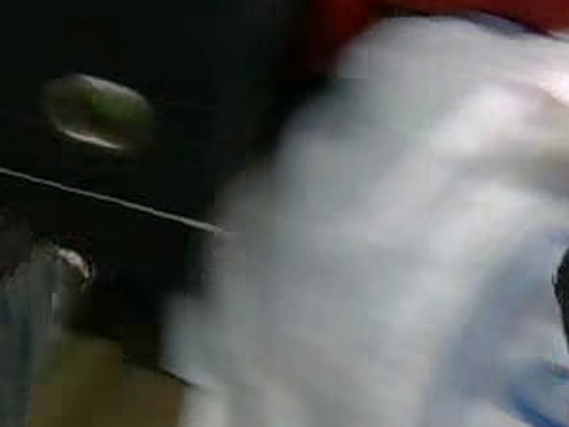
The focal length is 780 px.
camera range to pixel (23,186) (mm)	273
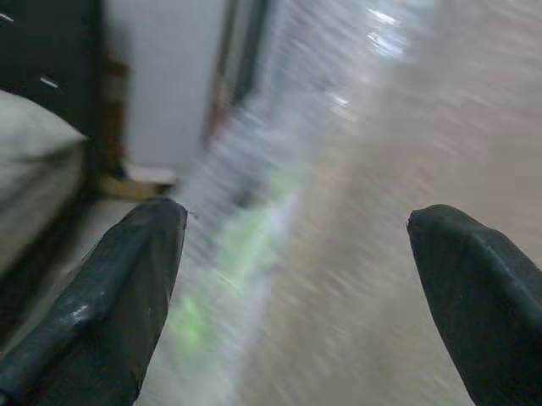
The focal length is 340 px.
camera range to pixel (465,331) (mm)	75
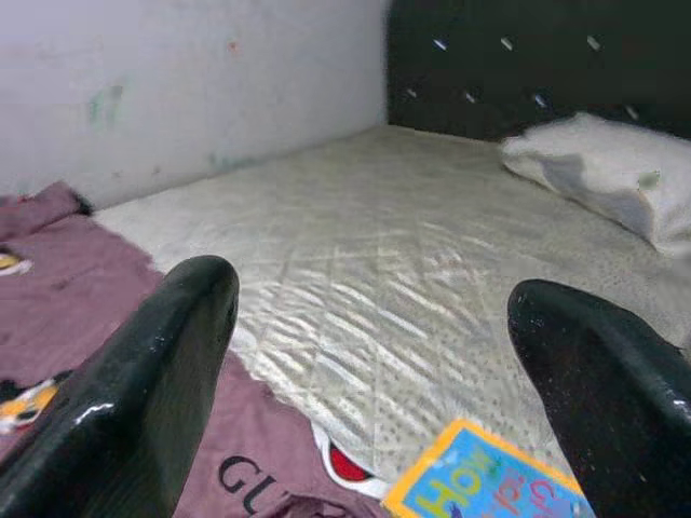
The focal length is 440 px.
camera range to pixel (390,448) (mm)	500
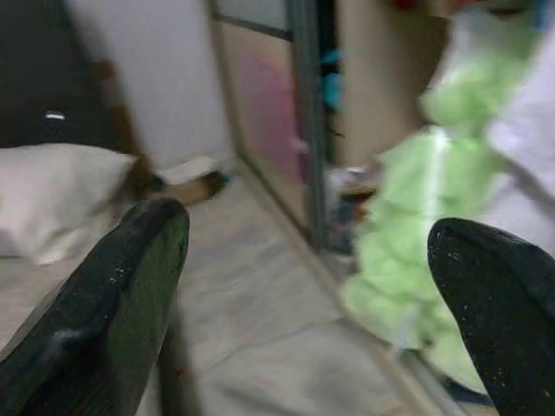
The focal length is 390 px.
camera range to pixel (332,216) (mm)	1040
